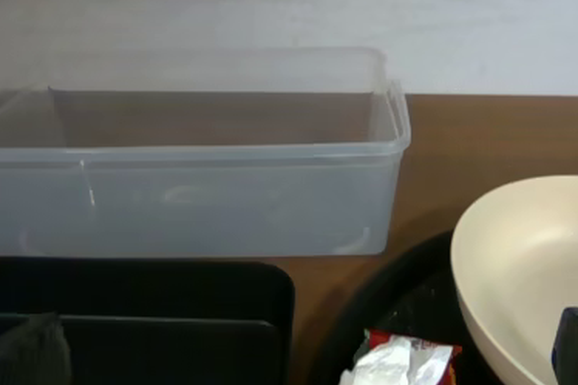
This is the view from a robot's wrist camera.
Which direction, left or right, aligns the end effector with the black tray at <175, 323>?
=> Going by the photo, left.
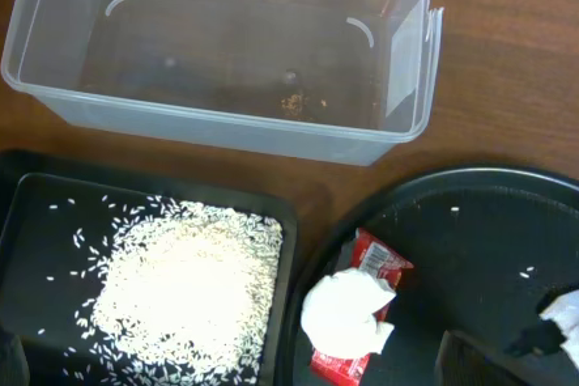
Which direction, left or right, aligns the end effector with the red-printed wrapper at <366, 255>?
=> Going by the photo, right.
